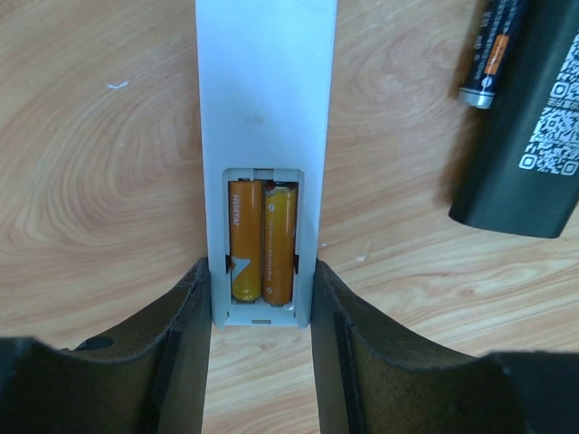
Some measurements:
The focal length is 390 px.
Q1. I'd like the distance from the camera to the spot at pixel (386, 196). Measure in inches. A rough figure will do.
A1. 6 inches

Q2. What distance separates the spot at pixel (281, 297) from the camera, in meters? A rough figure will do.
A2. 0.13 meters

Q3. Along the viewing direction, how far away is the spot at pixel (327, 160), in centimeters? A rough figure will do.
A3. 13 centimeters

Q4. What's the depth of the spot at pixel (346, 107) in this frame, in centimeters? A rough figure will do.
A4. 13 centimeters

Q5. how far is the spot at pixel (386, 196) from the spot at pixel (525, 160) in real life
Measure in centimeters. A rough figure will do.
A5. 4 centimeters

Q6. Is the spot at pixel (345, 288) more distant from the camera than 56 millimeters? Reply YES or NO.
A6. YES

